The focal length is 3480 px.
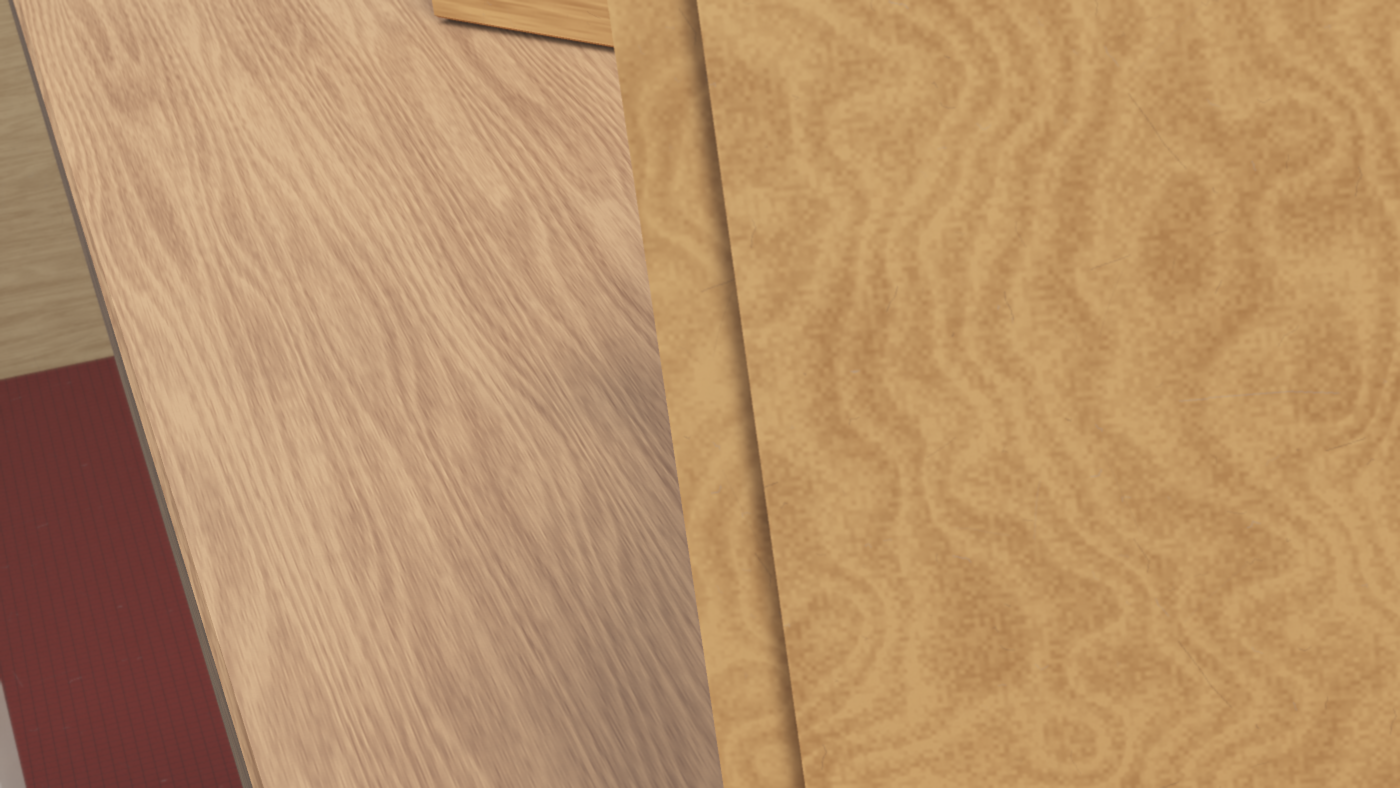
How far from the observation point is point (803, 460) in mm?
554

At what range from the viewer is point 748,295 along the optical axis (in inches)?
21.43

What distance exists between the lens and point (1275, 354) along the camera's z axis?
0.538 m

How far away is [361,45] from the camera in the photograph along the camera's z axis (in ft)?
3.973

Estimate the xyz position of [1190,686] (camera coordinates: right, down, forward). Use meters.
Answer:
(0.079, 0.047, 0.562)

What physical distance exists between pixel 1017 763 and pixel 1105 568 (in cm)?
3.9

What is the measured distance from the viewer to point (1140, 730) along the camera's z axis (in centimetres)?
56.7

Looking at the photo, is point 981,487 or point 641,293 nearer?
point 981,487

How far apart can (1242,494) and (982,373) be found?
0.149 ft

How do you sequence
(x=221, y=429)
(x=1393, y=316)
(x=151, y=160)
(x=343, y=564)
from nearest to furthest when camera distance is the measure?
(x=1393, y=316), (x=343, y=564), (x=221, y=429), (x=151, y=160)

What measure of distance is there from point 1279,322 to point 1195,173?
28mm

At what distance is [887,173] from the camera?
53.4 centimetres

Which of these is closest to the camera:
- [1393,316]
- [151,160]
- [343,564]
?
[1393,316]

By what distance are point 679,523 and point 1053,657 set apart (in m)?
0.250

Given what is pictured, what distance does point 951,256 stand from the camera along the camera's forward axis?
53.8 cm

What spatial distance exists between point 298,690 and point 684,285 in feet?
0.764

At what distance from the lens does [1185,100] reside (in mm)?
524

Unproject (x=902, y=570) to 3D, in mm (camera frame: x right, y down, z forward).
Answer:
(33, 28, 560)

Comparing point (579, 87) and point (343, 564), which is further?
point (579, 87)

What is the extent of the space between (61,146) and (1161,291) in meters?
0.679

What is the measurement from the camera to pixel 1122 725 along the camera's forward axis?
567mm

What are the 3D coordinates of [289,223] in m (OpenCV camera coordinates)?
(-0.123, -0.051, 1.043)

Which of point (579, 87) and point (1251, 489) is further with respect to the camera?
point (579, 87)
